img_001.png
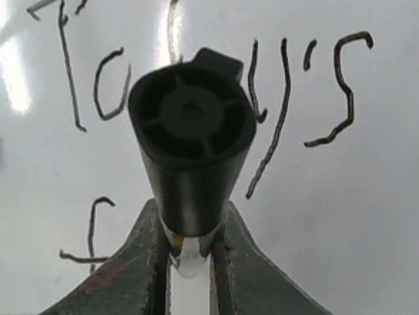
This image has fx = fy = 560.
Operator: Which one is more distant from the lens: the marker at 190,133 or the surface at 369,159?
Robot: surface at 369,159
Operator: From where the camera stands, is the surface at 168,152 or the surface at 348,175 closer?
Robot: surface at 168,152
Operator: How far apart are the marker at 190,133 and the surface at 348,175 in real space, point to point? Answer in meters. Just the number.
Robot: 0.129
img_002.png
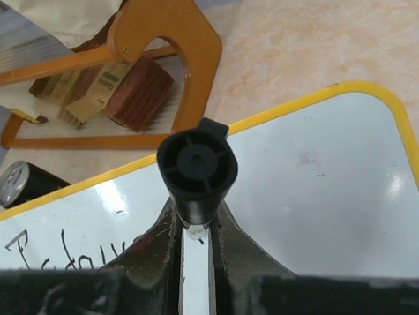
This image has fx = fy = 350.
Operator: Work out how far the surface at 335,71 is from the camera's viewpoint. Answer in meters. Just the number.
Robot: 0.413
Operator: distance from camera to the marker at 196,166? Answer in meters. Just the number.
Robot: 0.075
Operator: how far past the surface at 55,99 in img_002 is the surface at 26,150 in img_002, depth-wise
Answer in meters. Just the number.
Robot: 0.099
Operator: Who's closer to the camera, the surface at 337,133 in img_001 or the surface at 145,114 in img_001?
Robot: surface at 145,114 in img_001
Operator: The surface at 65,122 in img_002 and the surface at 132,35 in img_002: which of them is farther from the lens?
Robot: surface at 65,122 in img_002
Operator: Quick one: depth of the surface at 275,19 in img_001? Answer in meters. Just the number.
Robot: 0.185
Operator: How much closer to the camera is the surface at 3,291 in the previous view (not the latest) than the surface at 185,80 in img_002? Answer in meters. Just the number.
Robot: 0.216
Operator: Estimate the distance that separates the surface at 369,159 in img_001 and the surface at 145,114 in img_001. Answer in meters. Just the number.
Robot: 0.131
